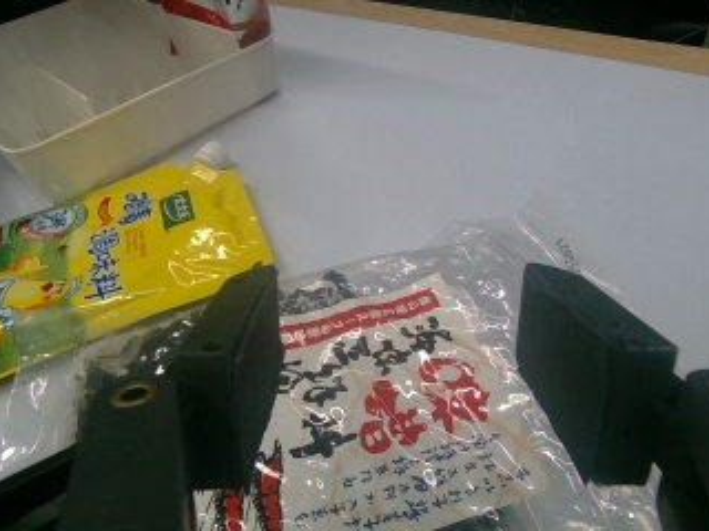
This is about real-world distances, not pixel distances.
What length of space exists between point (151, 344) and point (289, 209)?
0.417ft

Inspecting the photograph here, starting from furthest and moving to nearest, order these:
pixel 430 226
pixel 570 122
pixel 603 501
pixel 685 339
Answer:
pixel 570 122 > pixel 430 226 > pixel 685 339 > pixel 603 501

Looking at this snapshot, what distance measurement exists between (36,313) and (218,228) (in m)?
0.10

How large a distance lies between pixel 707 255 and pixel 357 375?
0.19 m

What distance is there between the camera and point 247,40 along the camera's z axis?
0.38 meters

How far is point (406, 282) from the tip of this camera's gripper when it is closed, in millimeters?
114

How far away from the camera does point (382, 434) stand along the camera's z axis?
6.68 inches

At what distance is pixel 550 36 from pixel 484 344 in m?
0.40

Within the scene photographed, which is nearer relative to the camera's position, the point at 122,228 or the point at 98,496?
the point at 98,496

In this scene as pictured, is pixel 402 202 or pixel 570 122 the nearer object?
pixel 402 202

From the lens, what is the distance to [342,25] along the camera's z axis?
0.53m

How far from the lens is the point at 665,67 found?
0.39 metres

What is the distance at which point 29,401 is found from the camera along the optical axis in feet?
0.77

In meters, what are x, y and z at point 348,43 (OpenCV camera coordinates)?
(-0.006, -0.226, 0.486)

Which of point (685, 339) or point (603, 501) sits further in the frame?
point (685, 339)

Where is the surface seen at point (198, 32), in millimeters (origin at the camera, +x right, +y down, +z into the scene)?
(-137, -205, 420)

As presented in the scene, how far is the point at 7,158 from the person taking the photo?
312 mm

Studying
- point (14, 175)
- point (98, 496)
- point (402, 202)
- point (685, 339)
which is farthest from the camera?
point (14, 175)

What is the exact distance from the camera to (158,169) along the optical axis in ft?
1.14

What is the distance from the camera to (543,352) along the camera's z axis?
90mm

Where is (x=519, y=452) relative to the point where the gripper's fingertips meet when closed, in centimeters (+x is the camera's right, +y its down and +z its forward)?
(4.6, 5.7, 4.9)

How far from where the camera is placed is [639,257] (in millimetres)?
243

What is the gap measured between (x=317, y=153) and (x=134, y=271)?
0.504 ft

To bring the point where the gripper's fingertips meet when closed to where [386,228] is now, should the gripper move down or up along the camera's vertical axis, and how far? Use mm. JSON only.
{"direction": "up", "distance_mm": 28}

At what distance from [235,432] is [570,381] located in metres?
0.06

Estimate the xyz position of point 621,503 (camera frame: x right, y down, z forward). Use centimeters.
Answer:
(9.4, 8.4, 16.8)

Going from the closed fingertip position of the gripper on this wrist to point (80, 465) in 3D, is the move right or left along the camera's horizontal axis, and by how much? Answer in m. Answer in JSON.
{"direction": "left", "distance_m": 0.041}
